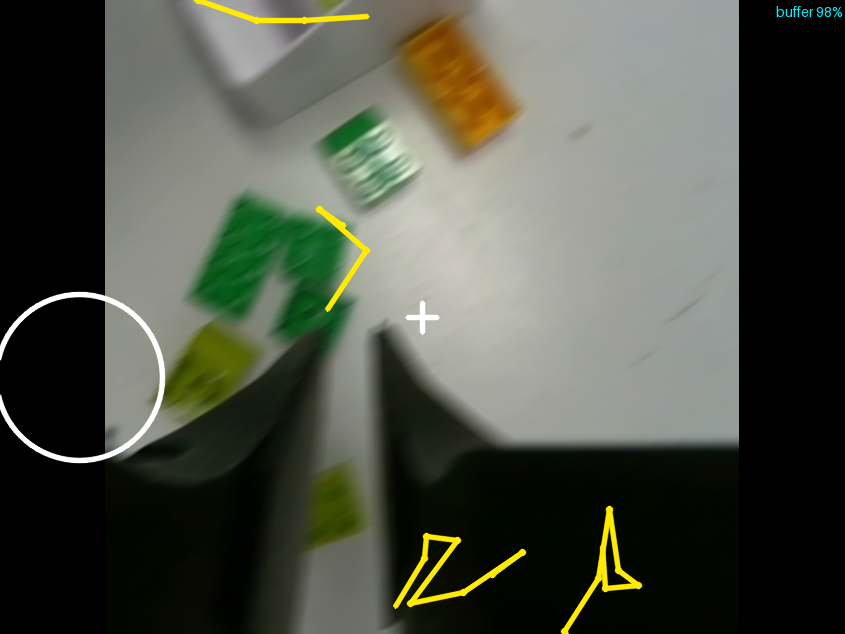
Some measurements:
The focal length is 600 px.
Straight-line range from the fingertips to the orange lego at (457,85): 213 millimeters.
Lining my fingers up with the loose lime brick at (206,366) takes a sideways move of 81 millimeters to the left.
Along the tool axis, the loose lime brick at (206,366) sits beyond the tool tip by 77 millimeters.
